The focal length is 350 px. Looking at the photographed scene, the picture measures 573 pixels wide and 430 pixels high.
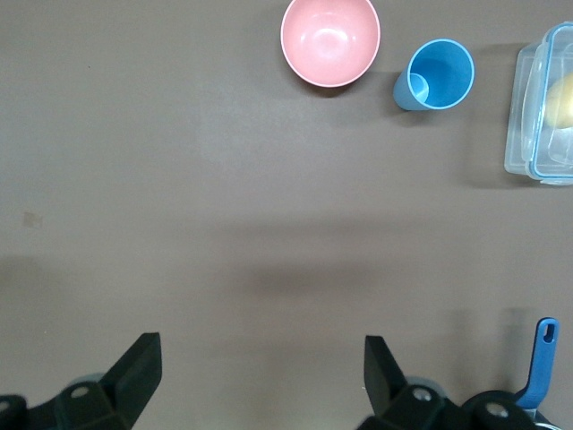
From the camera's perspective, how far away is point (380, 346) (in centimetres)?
13.4

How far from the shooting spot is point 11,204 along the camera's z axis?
0.55 meters

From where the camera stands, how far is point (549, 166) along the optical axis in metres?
0.49

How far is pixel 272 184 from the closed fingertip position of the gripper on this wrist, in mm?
404

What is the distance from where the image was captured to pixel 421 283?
579 mm

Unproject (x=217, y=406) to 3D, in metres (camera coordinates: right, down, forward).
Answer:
(-0.127, 0.337, 0.611)

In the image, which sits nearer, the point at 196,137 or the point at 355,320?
the point at 196,137

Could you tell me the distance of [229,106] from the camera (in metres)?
0.53

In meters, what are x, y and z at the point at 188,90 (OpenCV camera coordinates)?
(-0.154, -0.193, 0.530)

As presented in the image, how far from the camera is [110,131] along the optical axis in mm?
538

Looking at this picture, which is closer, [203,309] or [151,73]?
[151,73]

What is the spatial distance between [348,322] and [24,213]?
56.3cm

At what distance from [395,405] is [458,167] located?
52.8 centimetres

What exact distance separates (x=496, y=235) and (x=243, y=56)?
0.49m

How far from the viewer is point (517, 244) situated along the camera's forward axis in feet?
1.87

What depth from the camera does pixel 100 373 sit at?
0.59 meters

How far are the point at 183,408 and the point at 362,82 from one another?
0.63 m

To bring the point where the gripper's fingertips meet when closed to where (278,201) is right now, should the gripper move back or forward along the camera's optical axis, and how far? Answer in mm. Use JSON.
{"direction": "forward", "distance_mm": 393}

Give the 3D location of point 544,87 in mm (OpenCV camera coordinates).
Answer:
(348, -175, 466)

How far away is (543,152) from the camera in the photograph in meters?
0.49

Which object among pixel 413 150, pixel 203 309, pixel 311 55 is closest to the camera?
pixel 311 55

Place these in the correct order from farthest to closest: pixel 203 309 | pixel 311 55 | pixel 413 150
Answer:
1. pixel 203 309
2. pixel 413 150
3. pixel 311 55

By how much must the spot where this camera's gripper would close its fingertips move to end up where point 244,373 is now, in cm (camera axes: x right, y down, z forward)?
(-6.6, 21.3, 43.7)

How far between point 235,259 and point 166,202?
14.2cm

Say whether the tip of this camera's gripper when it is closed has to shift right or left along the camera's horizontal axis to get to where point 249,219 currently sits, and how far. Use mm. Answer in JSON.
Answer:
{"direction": "left", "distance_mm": 53}

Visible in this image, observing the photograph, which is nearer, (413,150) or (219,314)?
(413,150)

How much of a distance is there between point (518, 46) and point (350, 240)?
15.45 inches
